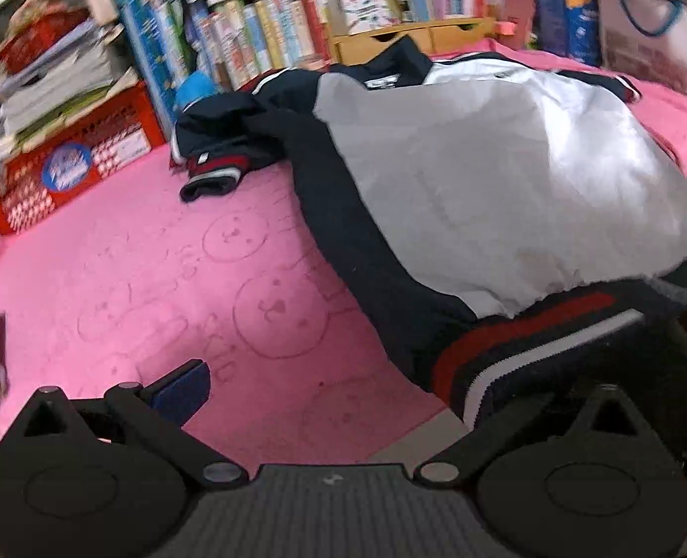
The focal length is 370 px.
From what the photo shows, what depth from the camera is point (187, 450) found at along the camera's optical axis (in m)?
0.066

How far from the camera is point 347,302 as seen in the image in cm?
22.0

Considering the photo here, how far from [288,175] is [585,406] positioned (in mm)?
332

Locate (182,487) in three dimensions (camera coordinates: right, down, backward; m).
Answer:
(-0.028, 0.037, -0.054)

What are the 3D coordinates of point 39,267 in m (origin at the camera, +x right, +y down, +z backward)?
(-0.377, -0.012, -0.345)

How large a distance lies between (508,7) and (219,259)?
0.904 m

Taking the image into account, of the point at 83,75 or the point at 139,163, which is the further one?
the point at 139,163

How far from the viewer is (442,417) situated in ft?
0.528

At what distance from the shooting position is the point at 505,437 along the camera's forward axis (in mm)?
71

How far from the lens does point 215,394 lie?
18.7 centimetres

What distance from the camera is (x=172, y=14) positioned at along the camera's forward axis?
18.05 inches

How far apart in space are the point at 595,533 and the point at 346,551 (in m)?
0.039

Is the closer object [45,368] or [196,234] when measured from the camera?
[45,368]

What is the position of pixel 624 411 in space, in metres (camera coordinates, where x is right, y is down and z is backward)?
(0.072, 0.034, -0.070)

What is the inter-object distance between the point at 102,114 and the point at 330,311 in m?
0.541

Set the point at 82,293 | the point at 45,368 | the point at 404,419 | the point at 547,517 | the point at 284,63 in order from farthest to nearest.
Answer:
the point at 284,63 → the point at 82,293 → the point at 45,368 → the point at 404,419 → the point at 547,517

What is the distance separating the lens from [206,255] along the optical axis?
0.281 metres

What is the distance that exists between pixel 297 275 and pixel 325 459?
12.5 cm

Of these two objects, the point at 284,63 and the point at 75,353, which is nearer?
the point at 75,353

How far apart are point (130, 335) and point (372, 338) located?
0.169 meters

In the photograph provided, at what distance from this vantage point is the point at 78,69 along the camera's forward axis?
14.50 inches

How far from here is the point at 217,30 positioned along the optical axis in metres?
0.530

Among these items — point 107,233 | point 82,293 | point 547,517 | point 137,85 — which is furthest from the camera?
point 137,85
